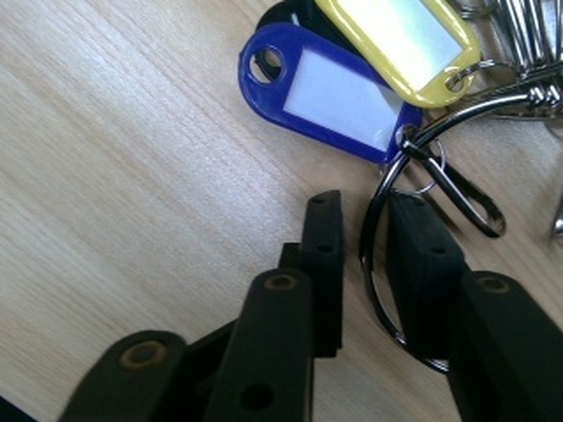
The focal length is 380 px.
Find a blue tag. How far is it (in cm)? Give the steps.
Position in the image: (328, 99)
Edges: (242, 51), (394, 131)
Size in the image = √((394 - 242)² + (131 - 51)²) = 172 px
True size ≈ 4.3 cm
Distance = focal length · true size / size in the image = 380 · 4.3 / 172 = 9.5 cm
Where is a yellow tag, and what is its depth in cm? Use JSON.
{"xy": [410, 36], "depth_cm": 9.2}
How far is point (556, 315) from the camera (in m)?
0.120
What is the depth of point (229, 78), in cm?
10.0
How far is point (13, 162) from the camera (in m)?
0.107
